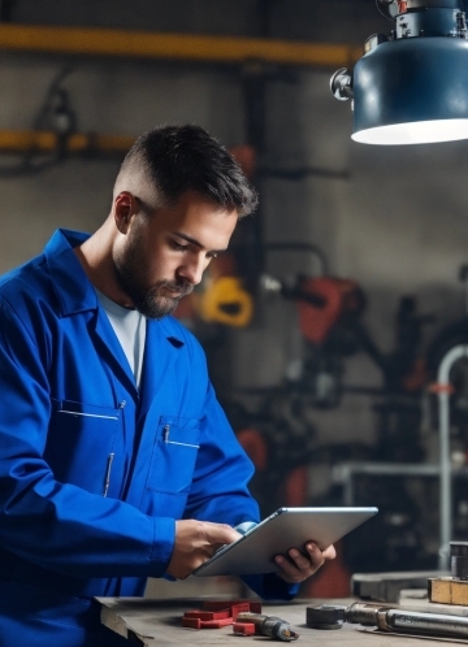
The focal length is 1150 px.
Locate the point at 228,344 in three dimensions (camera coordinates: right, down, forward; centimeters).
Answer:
(-2, 8, 457)

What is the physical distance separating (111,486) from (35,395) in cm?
24

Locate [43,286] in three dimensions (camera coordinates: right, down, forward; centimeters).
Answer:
(-32, -6, 191)

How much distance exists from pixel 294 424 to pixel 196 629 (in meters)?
2.94

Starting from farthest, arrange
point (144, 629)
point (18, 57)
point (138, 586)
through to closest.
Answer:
point (18, 57), point (138, 586), point (144, 629)

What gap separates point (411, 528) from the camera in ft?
15.1

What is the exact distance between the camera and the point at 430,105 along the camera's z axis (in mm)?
1707

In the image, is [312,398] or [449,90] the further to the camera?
[312,398]

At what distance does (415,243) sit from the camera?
4.76 metres

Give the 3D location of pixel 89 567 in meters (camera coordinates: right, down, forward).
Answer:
(-0.21, 0.36, 1.72)

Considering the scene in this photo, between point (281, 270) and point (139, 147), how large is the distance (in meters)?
2.58

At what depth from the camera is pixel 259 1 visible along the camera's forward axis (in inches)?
183

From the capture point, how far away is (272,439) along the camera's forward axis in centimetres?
452

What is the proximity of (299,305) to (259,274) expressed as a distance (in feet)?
0.68

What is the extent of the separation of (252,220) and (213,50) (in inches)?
26.8

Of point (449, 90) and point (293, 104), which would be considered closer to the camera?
point (449, 90)

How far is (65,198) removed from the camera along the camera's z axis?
14.6 ft

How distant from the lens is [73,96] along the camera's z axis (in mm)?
4461

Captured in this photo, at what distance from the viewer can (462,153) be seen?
4.79 meters

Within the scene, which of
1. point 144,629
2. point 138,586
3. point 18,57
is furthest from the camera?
point 18,57

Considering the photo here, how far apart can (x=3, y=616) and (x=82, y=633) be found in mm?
131

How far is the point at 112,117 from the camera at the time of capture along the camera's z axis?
449cm

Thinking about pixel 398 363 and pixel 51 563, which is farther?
pixel 398 363
